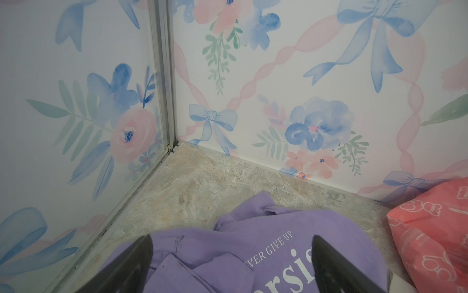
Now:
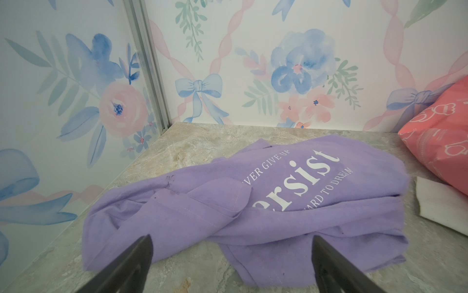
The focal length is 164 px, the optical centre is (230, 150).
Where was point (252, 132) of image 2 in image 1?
[257, 177]
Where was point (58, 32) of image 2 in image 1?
[81, 74]
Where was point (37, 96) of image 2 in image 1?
[52, 148]
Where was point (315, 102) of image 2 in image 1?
[321, 160]
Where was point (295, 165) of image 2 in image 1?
[295, 254]
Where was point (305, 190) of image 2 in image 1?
[300, 288]
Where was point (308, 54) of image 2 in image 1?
[327, 120]
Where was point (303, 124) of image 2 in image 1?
[304, 175]
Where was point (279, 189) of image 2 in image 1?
[278, 279]
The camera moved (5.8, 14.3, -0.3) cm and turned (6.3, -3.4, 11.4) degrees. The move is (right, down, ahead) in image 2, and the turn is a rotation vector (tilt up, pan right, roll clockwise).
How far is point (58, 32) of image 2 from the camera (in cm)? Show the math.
Match in image 1: (81, 74)
Lens distortion: small, but non-square pixels can throw off triangulation
Depth by eye ≈ 25.9 cm
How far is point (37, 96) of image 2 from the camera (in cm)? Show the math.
Match in image 1: (52, 148)
Lens distortion: small
Corrected for the turn = (52, 148) rotated by (-6.3, 3.4, -11.4) degrees = (74, 198)
Shift in y = 198 - 96 = 102 px
Pixels from centre = 198 - 150 = 48 px
Depth = (focal length × move down - pixels from centre × move ahead) / shift = (164 × 14.3 - 48 × (-0.3)) / 102 = (2345.2 - (-14.4)) / 102 = 2359.6 / 102 = 23.1 cm
